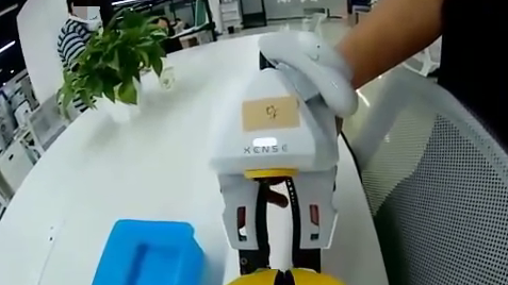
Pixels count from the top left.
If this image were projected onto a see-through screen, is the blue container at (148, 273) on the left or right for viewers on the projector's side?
Left.
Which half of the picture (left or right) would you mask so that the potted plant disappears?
Left.
